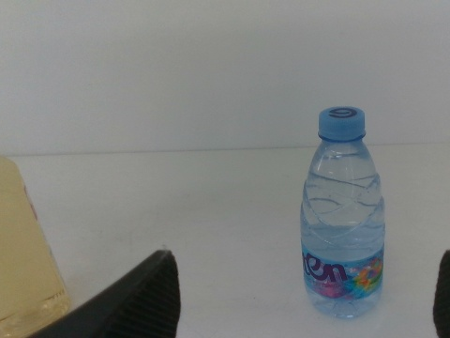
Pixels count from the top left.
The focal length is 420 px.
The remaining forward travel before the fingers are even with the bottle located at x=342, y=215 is 17.0 centimeters.
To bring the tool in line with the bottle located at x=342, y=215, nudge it right.
